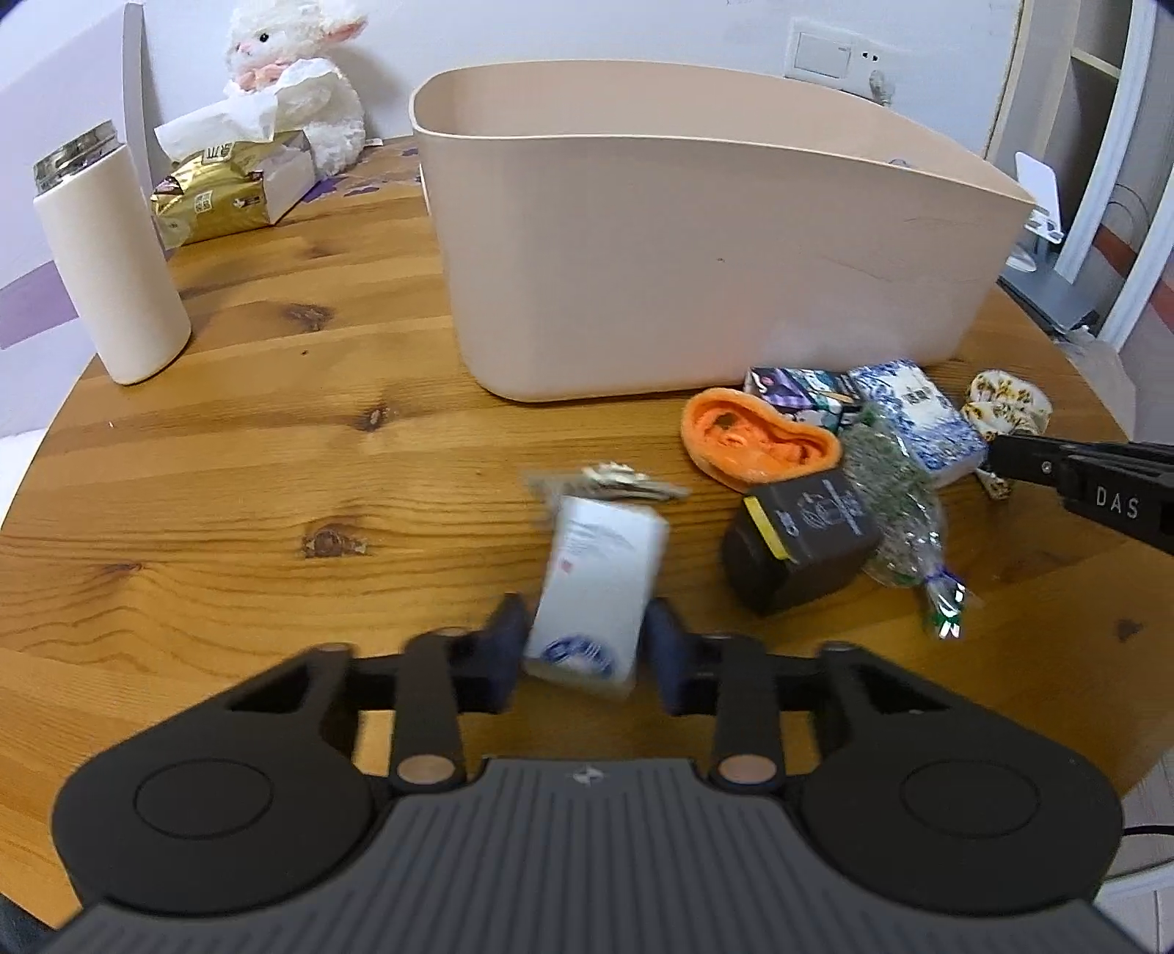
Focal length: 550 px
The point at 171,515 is 0.0 cm above the table.
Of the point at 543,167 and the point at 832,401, the point at 832,401 is lower.
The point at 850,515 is 3.1 cm above the table.
